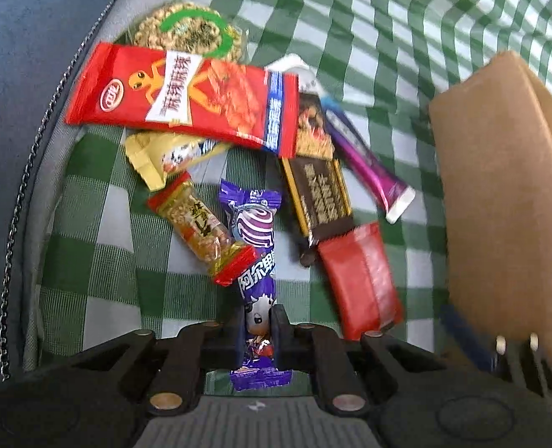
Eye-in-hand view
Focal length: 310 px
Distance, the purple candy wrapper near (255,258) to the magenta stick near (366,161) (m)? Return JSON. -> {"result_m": 0.138}
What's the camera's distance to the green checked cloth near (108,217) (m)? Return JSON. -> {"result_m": 0.143}
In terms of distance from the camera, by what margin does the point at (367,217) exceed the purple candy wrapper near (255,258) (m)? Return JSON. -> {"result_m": 0.088}
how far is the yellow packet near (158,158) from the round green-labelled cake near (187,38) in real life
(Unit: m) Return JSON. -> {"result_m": 0.097}
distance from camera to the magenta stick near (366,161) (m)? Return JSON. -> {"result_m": 0.237}
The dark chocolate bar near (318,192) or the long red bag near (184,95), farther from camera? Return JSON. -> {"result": "dark chocolate bar"}
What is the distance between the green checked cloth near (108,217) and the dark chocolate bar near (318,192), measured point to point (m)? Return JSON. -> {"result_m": 0.125}
